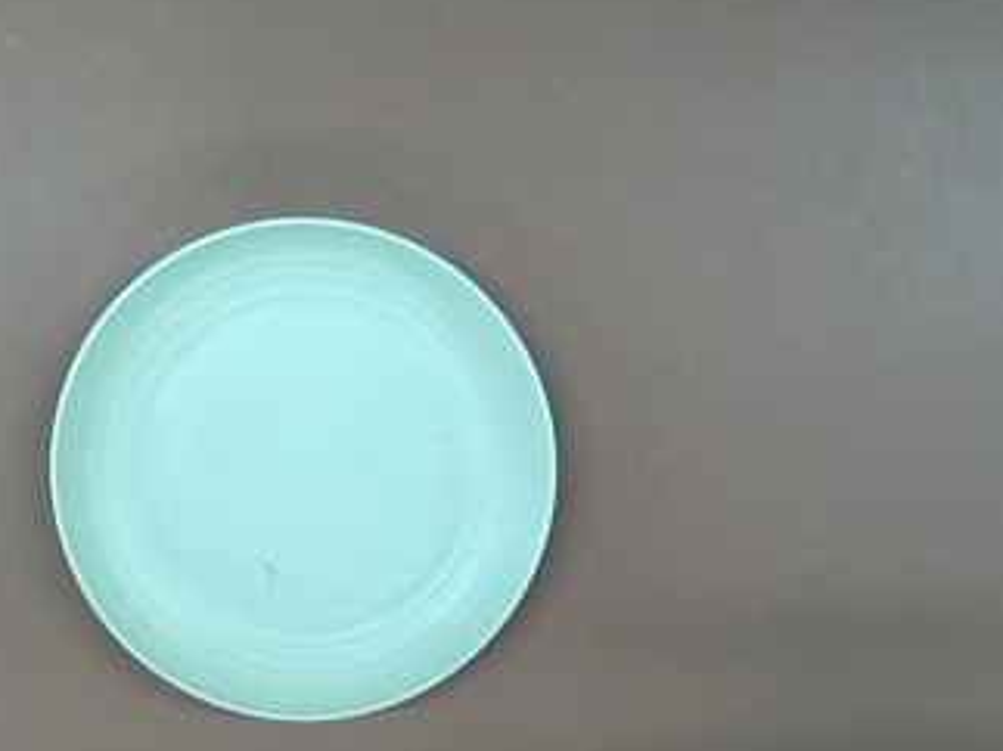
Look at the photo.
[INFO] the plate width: 224 millimeters
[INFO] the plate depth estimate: 549 millimeters
